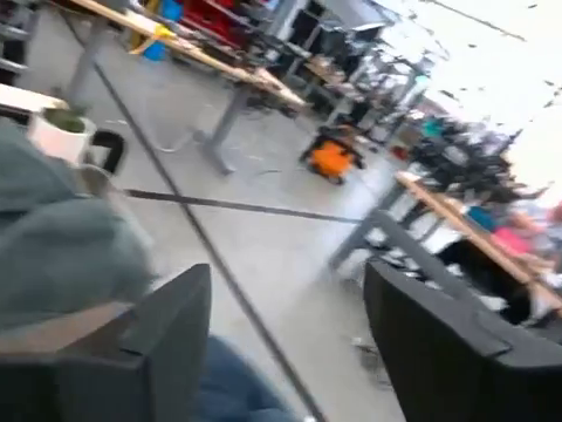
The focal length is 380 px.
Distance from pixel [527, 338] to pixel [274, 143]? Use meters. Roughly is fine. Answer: 4.4 m
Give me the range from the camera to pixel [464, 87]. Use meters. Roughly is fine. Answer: 4.5 m
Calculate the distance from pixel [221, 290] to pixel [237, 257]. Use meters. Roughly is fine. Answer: 0.3 m
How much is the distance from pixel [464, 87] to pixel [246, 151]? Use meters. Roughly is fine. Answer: 2.7 m
